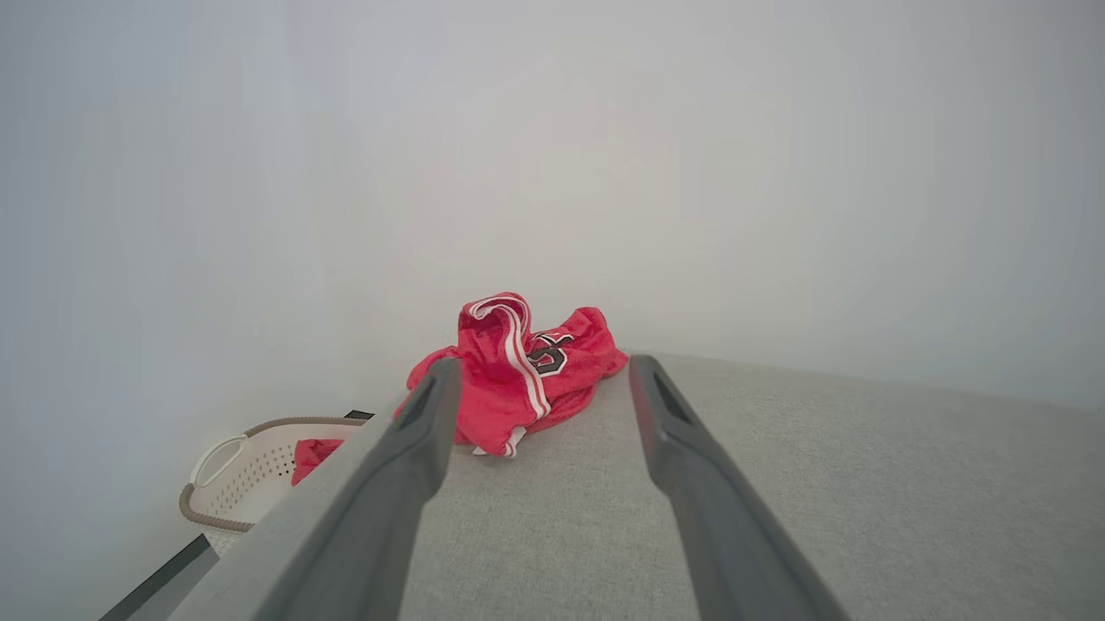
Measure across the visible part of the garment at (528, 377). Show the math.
True span ≈ 13.8 cm
Edge pixels: (465, 305), (565, 419)
Span in pixels = √((565 − 465)² + (419 − 305)²) = 152 px
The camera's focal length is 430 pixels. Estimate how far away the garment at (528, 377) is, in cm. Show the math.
Distance = focal length × true span ÷ span in pixels = 430 × 13.8 ÷ 152 = 39.0 cm
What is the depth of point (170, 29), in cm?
55.0
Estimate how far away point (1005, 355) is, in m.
0.60
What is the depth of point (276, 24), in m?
0.70
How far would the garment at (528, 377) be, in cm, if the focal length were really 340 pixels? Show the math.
Distance = focal length × true span ÷ span in pixels = 340 × 13.8 ÷ 152 = 30.9 cm
